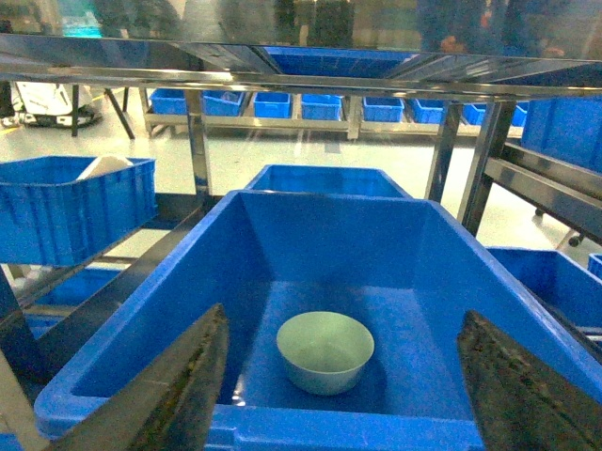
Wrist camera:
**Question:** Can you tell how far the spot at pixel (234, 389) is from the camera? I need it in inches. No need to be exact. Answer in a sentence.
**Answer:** From the lens, the spot at pixel (234, 389) is about 18in away.

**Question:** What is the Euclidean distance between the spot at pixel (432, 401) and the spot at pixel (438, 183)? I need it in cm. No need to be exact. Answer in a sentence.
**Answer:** A string stretched from the spot at pixel (432, 401) to the spot at pixel (438, 183) would measure 69cm.

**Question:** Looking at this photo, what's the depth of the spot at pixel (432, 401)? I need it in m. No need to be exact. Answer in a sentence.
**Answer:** In this image, the depth of the spot at pixel (432, 401) is roughly 0.45m.

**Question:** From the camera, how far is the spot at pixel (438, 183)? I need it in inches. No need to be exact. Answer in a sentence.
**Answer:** The range from the camera to the spot at pixel (438, 183) is 40in.

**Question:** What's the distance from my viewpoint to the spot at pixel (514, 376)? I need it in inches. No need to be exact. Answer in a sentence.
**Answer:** From the lens, the spot at pixel (514, 376) is about 3in away.

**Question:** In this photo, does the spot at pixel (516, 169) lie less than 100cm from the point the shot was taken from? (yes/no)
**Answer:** Yes

